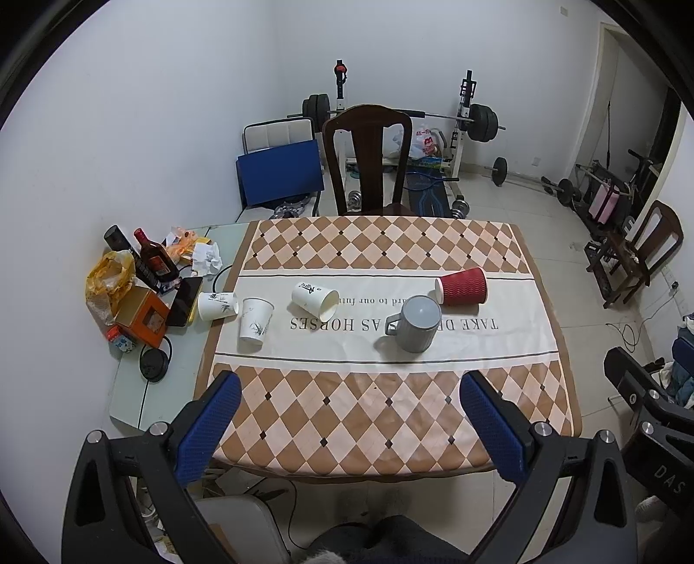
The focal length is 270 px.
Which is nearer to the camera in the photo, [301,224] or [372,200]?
[301,224]

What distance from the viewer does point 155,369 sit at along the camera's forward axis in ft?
1.63

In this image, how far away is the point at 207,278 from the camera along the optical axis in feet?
2.23

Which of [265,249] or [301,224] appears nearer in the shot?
[265,249]

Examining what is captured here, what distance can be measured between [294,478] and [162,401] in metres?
0.35

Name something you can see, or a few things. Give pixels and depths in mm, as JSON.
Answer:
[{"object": "red ribbed paper cup", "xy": [462, 286], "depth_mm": 544}, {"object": "wooden chair", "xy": [369, 161], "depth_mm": 1120}, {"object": "grey mug", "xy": [414, 323], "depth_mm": 464}, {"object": "side table", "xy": [130, 391], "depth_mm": 480}, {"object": "orange box", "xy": [141, 317], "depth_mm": 491}, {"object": "white paper cup", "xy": [315, 300], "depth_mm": 544}]

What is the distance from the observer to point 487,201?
6.609 feet

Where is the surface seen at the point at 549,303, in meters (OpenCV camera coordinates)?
(0.550, 0.023, 0.580)

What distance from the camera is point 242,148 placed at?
1.23 m

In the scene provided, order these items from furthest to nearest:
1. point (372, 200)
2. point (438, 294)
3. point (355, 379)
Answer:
point (372, 200) > point (438, 294) > point (355, 379)

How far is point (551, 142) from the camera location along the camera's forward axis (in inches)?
71.47

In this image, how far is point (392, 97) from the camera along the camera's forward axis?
5.835 ft

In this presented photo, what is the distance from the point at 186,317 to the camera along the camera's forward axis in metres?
0.58

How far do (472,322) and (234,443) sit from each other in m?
0.57

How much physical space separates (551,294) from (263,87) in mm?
2377

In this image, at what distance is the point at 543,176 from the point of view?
217.3 centimetres

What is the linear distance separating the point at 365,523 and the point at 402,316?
3.163ft

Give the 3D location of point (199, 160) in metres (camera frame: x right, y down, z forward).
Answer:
(-0.605, -0.541, 0.854)
